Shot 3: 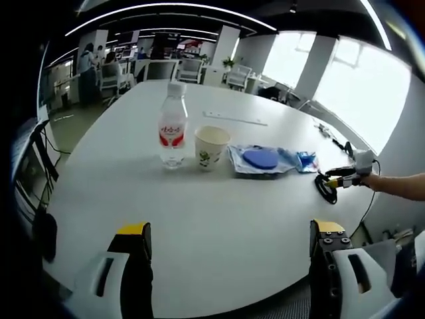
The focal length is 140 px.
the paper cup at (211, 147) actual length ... 91 millimeters
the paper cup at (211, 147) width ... 61 millimeters
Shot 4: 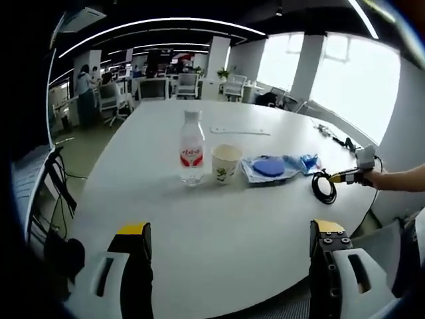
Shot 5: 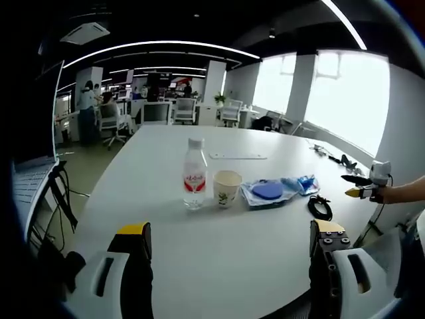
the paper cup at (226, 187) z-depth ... 317 millimeters
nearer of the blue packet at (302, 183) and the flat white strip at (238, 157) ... the blue packet
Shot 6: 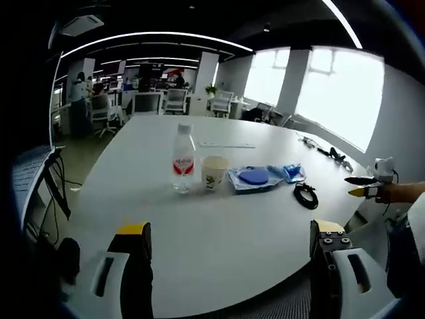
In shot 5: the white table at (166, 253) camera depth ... 212 millimeters
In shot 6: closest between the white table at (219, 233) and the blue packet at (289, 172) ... the white table
